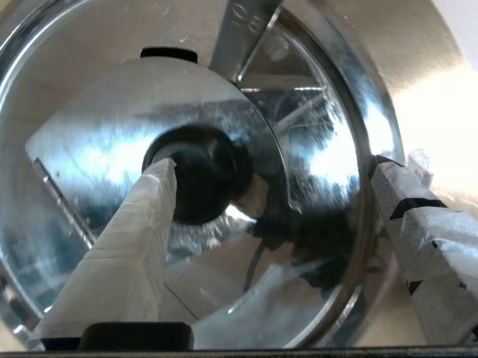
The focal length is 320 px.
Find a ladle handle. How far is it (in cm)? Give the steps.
Location: (243, 30)
Edges: (222, 21), (257, 41)
Size in pixels = sqrt((257 - 222)^2 + (41 - 21)^2) = 40 px
Physical size ≈ 1.9 cm
Depth = focal length * physical size / size in pixels = 320 * 1.9 / 40 = 15.2 cm
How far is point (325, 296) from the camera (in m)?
0.14
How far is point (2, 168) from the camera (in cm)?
18.2
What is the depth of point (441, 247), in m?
0.06
